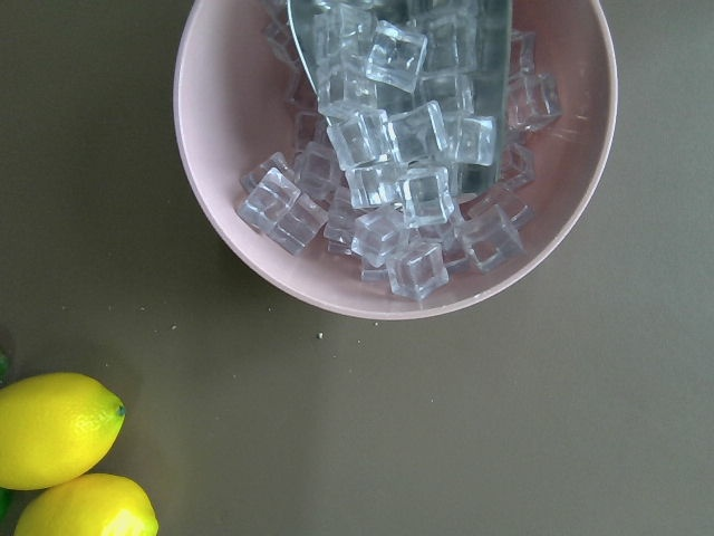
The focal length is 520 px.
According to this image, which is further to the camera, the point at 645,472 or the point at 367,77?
the point at 645,472

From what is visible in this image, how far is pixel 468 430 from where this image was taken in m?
0.342

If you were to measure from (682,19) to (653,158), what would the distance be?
3.39 inches

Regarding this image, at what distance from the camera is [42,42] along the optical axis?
34.2 cm

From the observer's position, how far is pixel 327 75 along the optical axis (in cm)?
24.7

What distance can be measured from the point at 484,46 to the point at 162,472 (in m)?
0.334

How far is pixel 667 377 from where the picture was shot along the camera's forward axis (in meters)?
0.332

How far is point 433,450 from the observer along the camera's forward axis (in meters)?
0.344

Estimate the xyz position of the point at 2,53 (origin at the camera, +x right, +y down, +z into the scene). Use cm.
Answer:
(-23.9, -14.3, 34.4)

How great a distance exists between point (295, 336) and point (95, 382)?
0.131m

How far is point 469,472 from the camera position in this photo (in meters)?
0.343

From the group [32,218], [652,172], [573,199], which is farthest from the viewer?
[32,218]

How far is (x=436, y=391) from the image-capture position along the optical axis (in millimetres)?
341

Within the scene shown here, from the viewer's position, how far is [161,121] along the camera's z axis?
34.1 centimetres

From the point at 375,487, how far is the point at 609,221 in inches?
9.13

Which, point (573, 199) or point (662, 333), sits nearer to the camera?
point (573, 199)

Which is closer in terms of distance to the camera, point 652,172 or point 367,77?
point 367,77

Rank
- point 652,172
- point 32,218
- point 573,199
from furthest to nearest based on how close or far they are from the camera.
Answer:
point 32,218
point 652,172
point 573,199

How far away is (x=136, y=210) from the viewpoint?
13.63 inches

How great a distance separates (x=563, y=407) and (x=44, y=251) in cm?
36.4

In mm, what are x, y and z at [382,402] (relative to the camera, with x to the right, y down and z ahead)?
(16, 91, 344)

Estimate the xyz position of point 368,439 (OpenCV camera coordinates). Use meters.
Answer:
(0.007, 0.116, 0.346)

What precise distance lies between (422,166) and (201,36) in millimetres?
122
